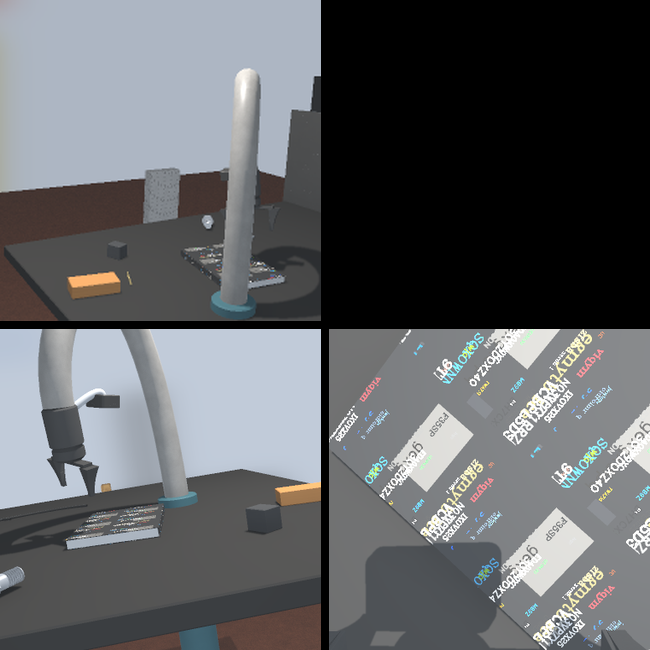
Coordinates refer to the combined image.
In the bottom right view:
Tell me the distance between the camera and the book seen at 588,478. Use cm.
19.9 centimeters
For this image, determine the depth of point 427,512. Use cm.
21.7 centimeters
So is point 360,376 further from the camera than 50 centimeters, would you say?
nope
